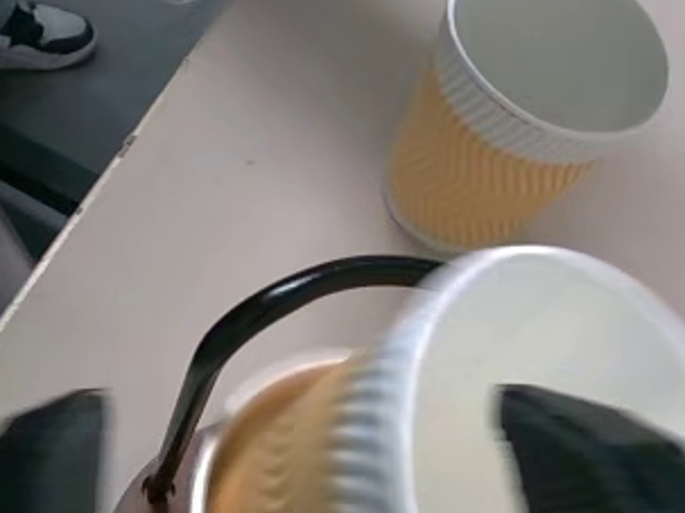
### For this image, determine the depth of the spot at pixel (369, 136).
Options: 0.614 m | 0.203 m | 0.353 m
0.353 m

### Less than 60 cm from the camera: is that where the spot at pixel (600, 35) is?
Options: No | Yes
Yes

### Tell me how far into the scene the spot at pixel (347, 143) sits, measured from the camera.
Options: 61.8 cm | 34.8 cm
34.8 cm

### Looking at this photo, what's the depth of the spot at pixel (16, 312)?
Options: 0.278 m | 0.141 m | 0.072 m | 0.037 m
0.278 m

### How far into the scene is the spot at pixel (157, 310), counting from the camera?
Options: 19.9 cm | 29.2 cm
29.2 cm

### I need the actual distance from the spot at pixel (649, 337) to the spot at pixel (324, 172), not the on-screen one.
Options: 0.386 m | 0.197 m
0.197 m

